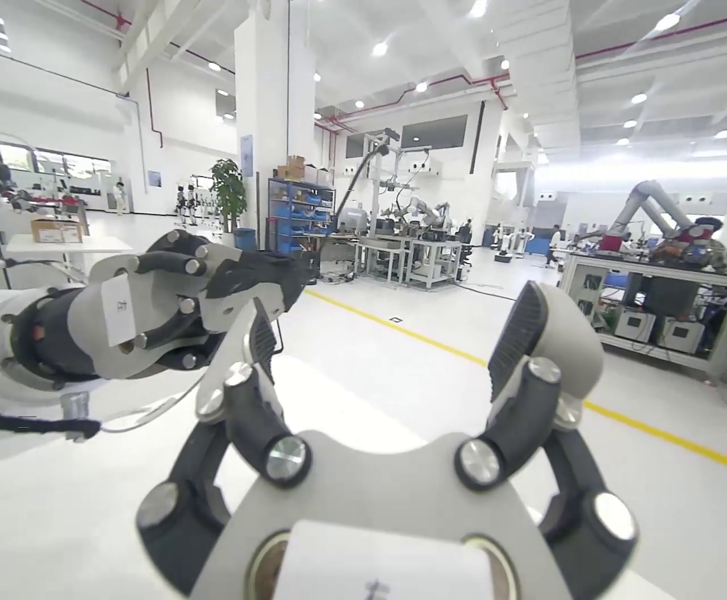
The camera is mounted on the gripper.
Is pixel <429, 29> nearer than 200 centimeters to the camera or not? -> No.
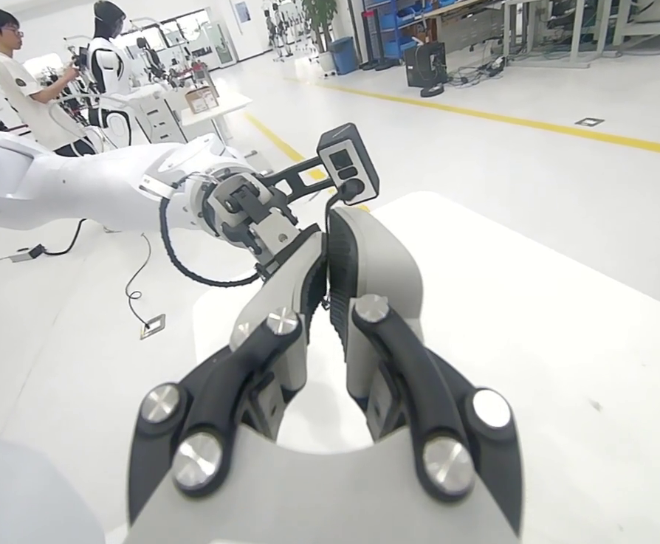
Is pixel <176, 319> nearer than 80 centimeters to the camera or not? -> No.
